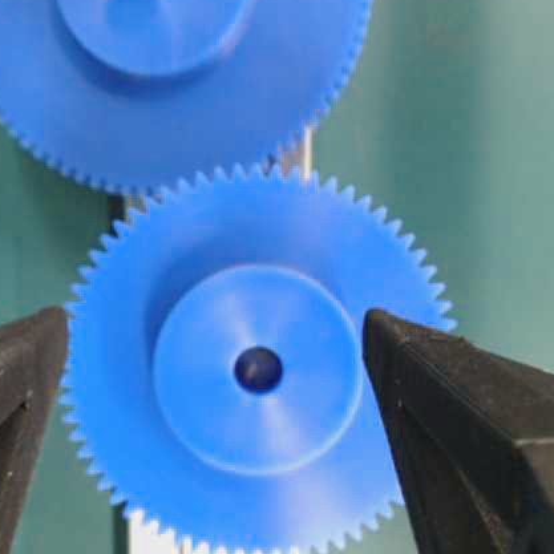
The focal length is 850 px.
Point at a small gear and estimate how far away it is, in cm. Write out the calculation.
Location: (258, 366)
Endpoints: (194, 542), (301, 178)
Size in pixels = sqrt((301 - 194)^2 + (542 - 178)^2) = 379 px
Physical size ≈ 9.7 cm
Depth = focal length * physical size / size in pixels = 850 * 9.7 / 379 = 21.8 cm
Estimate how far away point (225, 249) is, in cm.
21.7
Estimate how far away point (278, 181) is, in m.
0.215
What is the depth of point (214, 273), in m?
0.217
